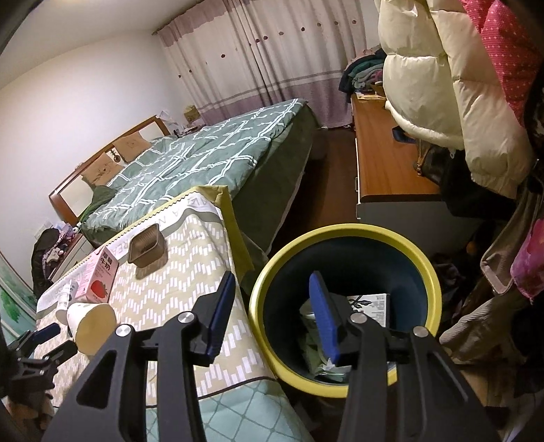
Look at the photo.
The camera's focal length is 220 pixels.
Tell me: the point at (371,268) or the point at (119,140), which is nearer the camera?
In the comparison between the point at (371,268) and the point at (119,140), the closer to the camera is the point at (371,268).

Calculate the distance from the point at (422,76) to the point at (229,104).
Taking depth into account, the point at (422,76) and the point at (229,104) are 10.4 feet apart.

Which of the point at (229,104) and the point at (300,53) is at the front, depth-wise?
The point at (229,104) and the point at (300,53) differ in depth, and the closer of them is the point at (300,53).

Who is nearer to the camera, the point at (107,172) or the point at (147,70)?
Measured from the camera, the closer of the point at (107,172) and the point at (147,70) is the point at (107,172).

What's the camera depth reading for the point at (422,76)?
From the look of it, the point at (422,76) is 0.6 feet from the camera.

